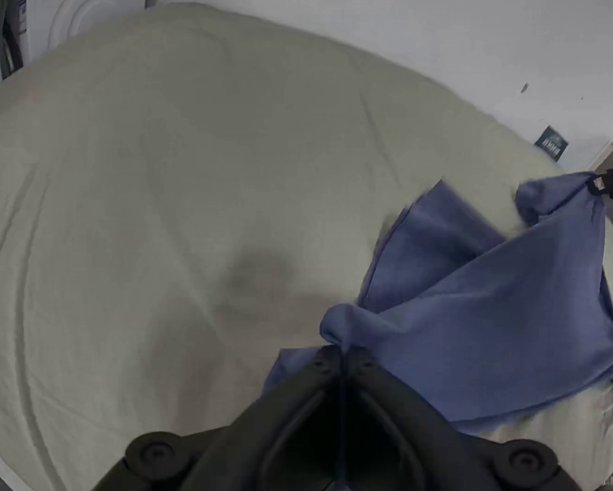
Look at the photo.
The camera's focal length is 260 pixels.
As far as I can tell, point (543, 51) is 52.5 cm from the camera.
As far as I can tell, point (405, 211) is 25.5 cm from the camera.
As far as I can tell, point (228, 342) is 15.8 cm from the camera.
As far as I can tell, point (324, 240) is 21.6 cm from the camera.
As far as I can tell, point (139, 352) is 13.9 cm from the camera.
As far as I can tell, point (277, 265) is 19.4 cm from the camera.
The range from the camera to point (386, 101) is 43.0 cm.
The segment joining point (405, 211) and point (277, 265) has a length of 14.5 cm.
